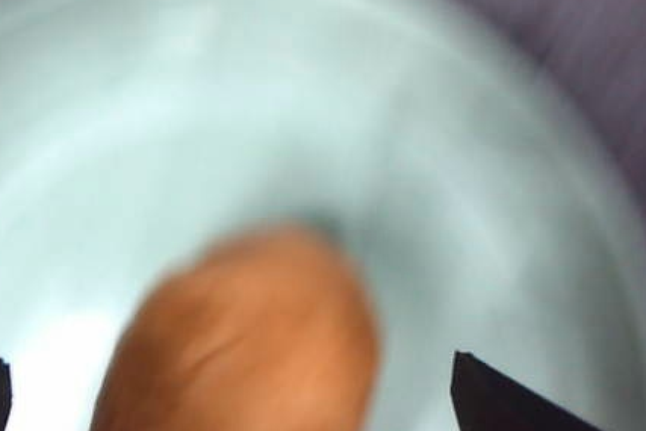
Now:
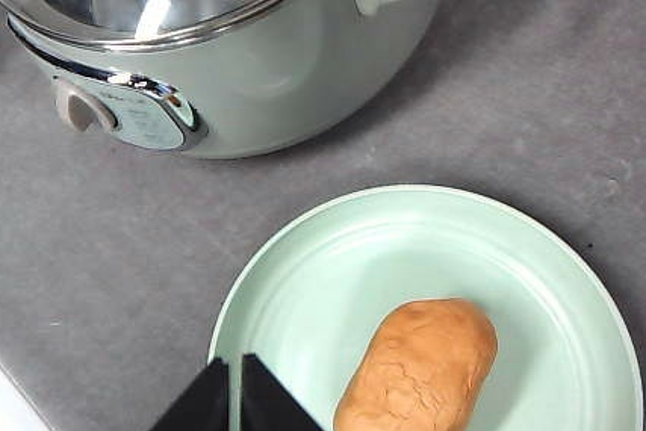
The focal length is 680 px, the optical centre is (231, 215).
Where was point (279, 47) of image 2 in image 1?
out of view
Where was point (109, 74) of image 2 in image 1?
out of view
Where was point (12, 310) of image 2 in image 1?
out of view
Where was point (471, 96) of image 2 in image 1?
out of view
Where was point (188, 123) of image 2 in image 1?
out of view
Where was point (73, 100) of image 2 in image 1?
out of view
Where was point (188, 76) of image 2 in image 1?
out of view
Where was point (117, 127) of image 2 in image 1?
out of view
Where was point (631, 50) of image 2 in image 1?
out of view
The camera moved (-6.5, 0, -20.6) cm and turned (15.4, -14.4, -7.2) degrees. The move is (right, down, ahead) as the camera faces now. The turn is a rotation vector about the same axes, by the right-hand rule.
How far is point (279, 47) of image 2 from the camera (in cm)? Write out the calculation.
Same point in image 1: out of view, so can't triangulate
Depth ≈ 31.4 cm
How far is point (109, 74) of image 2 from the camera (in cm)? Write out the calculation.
Same point in image 1: out of view, so can't triangulate
Depth ≈ 33.3 cm
